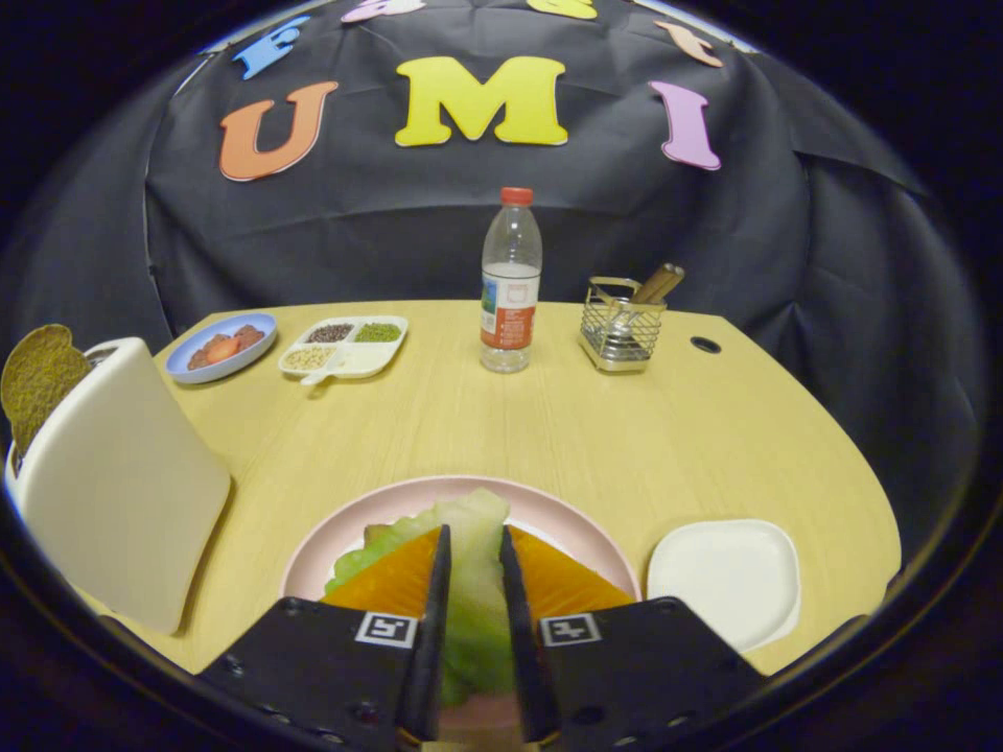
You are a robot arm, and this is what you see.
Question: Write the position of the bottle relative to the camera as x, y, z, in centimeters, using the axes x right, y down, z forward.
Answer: (2.6, -16.3, 31.3)

